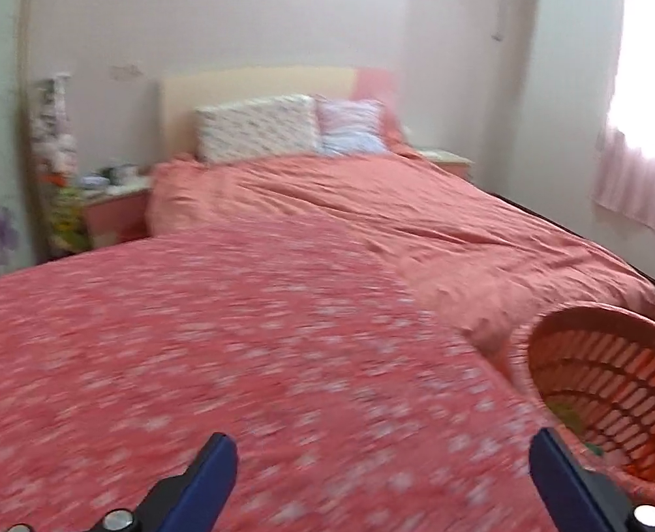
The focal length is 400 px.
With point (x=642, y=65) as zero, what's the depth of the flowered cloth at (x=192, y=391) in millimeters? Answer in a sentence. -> Depth difference is -1453 millimeters.
